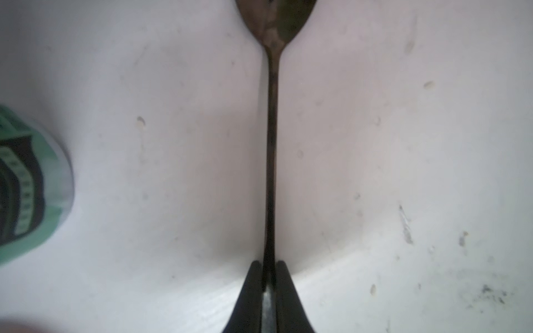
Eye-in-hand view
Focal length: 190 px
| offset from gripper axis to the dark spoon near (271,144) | Right 1 mm, up 57 mm. |
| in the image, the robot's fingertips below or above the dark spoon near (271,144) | Below. |
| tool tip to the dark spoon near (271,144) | 60 mm. |
